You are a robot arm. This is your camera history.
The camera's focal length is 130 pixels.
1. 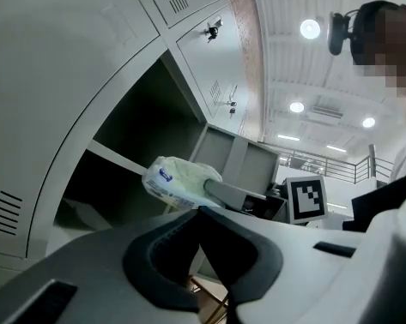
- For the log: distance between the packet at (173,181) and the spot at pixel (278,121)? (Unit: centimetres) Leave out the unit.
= 601.7
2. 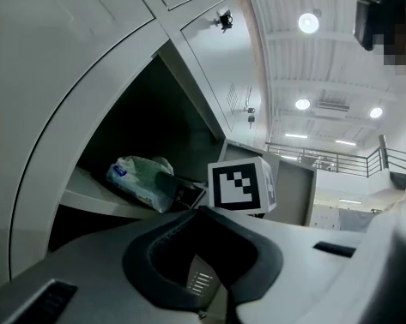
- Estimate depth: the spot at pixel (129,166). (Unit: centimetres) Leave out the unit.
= 24.5
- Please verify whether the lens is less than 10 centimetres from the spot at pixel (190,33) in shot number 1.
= no
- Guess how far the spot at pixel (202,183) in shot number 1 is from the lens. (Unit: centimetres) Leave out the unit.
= 23.4
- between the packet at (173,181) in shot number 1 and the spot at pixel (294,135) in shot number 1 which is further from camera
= spot at pixel (294,135) in shot number 1
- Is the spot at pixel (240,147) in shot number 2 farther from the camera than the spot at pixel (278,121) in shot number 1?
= no
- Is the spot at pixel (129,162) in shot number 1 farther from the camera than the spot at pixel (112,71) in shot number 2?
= yes
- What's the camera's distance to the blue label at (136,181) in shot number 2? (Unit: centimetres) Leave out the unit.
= 23.5
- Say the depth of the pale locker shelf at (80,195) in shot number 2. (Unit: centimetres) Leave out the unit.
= 11.7
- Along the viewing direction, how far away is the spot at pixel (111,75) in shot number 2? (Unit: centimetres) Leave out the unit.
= 8.1
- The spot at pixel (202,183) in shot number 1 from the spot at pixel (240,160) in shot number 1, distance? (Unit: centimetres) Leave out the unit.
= 18.3
